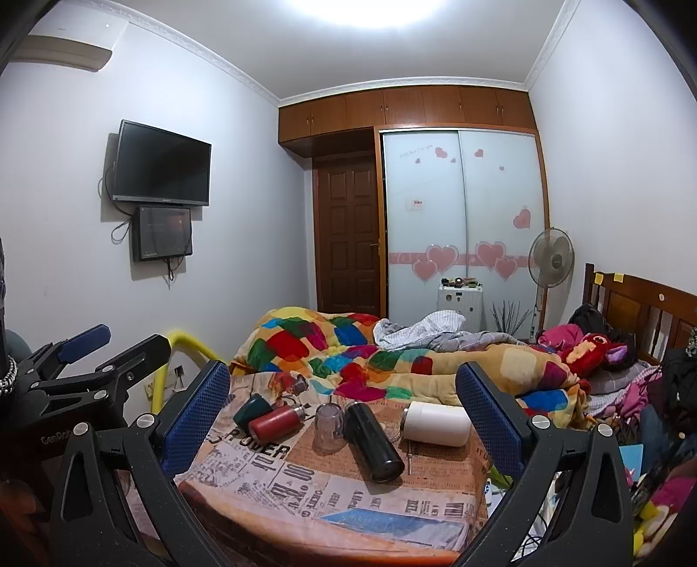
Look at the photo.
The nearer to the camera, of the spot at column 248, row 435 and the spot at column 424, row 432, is the spot at column 424, row 432.
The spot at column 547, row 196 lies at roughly 69.7 inches from the camera.
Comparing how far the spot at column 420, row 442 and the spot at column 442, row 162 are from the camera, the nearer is the spot at column 420, row 442.
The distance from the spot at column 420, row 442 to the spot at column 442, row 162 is 89.4 inches.
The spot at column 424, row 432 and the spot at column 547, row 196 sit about 94.7 inches from each other.
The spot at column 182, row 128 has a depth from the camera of 52.0 inches.
